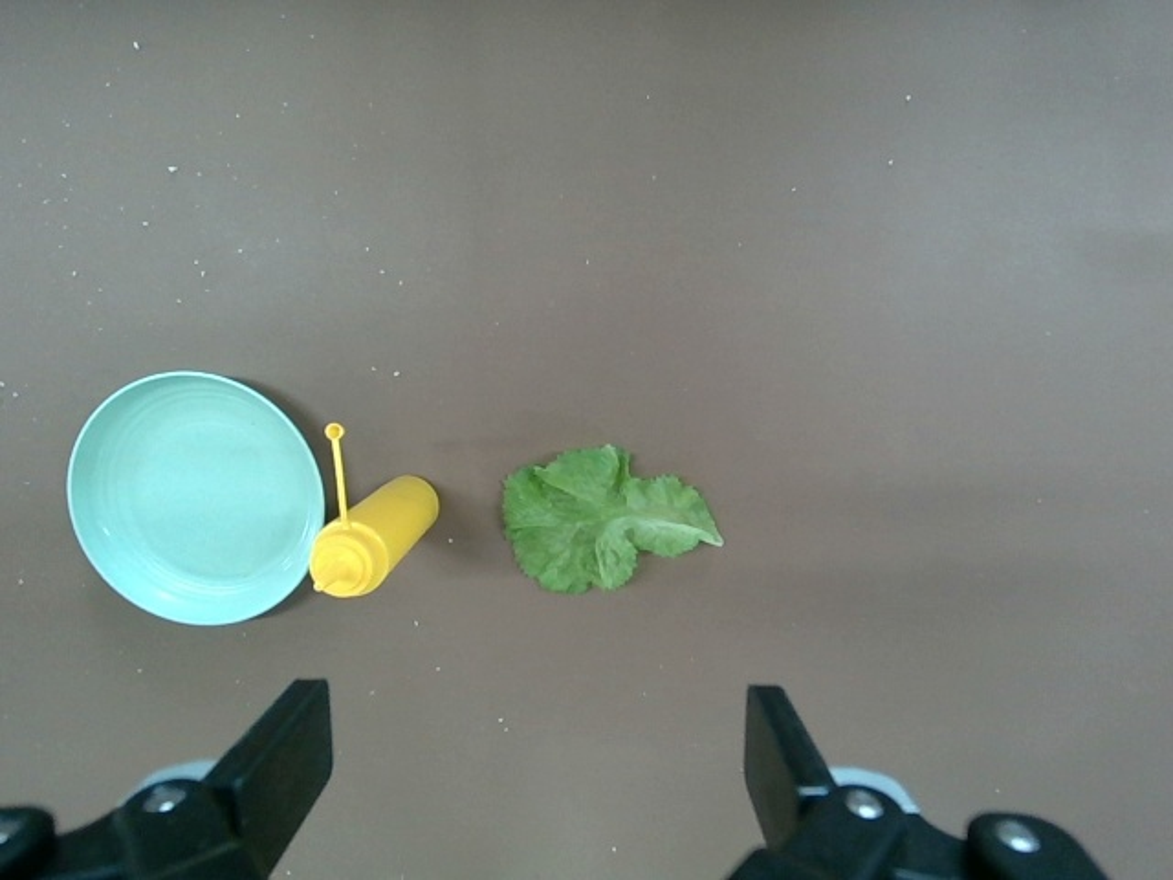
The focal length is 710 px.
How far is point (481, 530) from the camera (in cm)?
56.2
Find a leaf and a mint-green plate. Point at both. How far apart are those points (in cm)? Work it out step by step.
Leaf: pixel (580, 517), depth ≈ 54.9 cm
Mint-green plate: pixel (197, 505), depth ≈ 55.7 cm
Offset in the image plane ≈ 30.3 cm
Depth offset = 55.7 - 54.9 = 0.8 cm
Total distance = √(offset in the image plane² + depth offset²) = √(30.3² + 0.8²) = 30.3 cm
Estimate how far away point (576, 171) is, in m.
0.519
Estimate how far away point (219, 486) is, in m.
0.555
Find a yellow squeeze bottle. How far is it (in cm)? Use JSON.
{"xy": [356, 550], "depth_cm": 40.9}
